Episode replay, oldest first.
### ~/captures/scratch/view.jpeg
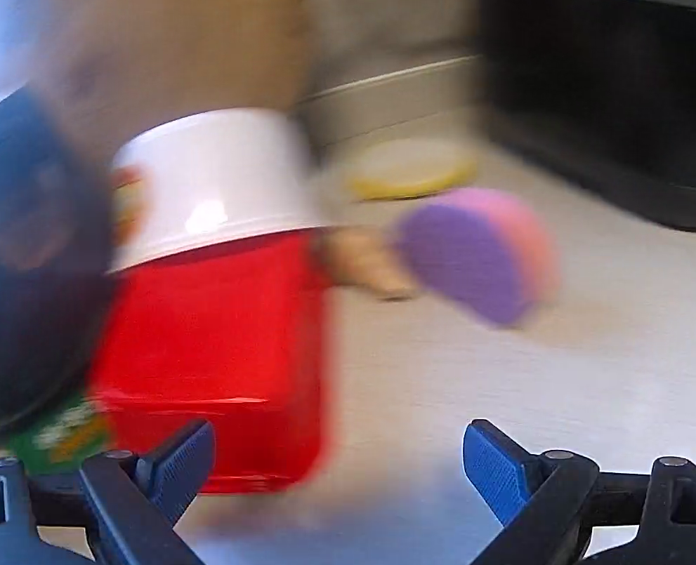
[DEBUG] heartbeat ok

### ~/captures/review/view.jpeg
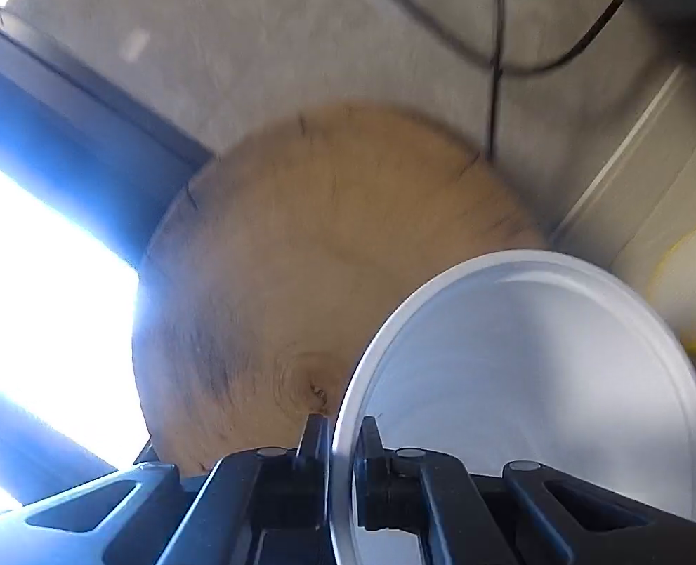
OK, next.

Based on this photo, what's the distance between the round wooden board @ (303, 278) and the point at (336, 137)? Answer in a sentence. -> The distance of the round wooden board @ (303, 278) from the point at (336, 137) is about 98 millimetres.
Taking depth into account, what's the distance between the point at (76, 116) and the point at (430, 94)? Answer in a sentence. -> The direct distance between the point at (76, 116) and the point at (430, 94) works out to 352 millimetres.
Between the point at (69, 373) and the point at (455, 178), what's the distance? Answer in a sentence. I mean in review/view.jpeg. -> The actual distance between the point at (69, 373) and the point at (455, 178) is close to 595 millimetres.
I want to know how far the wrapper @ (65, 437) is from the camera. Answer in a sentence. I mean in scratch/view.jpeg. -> The wrapper @ (65, 437) lies at roughly 250 millimetres from the camera.
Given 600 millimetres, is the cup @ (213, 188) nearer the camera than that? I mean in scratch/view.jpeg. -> Yes.
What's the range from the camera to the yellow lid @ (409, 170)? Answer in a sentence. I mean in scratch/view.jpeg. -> The distance between the lens and the yellow lid @ (409, 170) is 452 millimetres.
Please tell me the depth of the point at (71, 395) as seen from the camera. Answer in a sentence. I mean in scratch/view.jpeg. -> Measured from the camera, the point at (71, 395) is 277 millimetres away.
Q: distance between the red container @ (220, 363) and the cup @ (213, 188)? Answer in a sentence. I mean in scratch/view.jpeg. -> In the real scene, the red container @ (220, 363) and the cup @ (213, 188) are separated by 105 millimetres, point to point.
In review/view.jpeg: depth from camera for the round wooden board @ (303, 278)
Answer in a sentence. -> From where the picture was taken, the round wooden board @ (303, 278) is about 358 millimetres away.
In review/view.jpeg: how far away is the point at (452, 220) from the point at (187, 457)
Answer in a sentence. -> A straight line from the point at (187, 457) to the point at (452, 220) would be 308 millimetres long.
